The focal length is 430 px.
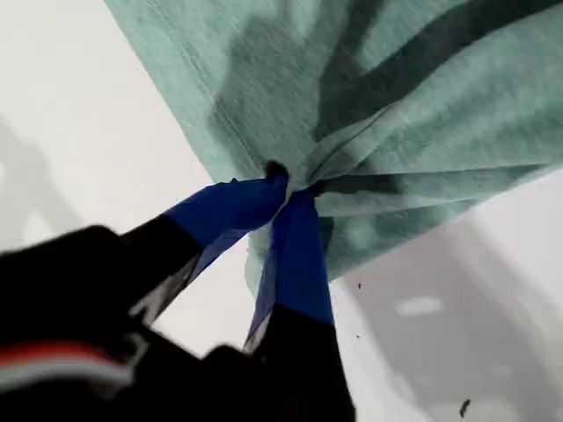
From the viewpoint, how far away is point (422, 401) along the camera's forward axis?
18.2cm

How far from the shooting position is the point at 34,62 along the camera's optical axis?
0.210m

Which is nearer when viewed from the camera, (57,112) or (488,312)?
(488,312)

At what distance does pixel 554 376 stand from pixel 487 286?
3.9 centimetres

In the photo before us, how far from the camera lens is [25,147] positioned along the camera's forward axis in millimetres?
245

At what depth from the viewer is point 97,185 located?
23.0 cm

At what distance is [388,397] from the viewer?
190 mm

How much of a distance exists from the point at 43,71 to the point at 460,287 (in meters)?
0.209

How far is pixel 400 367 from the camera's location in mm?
180

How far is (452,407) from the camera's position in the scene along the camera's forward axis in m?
0.177

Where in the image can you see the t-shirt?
(396, 97)

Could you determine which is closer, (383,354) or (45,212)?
(383,354)

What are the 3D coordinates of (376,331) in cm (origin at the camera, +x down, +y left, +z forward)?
(4.9, -4.0, 17.7)

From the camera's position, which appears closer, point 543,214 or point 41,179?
point 543,214

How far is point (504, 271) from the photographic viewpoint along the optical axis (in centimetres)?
13.9

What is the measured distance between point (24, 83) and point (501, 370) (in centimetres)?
25.1

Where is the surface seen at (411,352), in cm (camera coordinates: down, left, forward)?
(5.7, -5.3, 17.4)

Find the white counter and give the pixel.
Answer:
[70,106]

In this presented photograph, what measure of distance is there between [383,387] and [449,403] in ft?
0.088
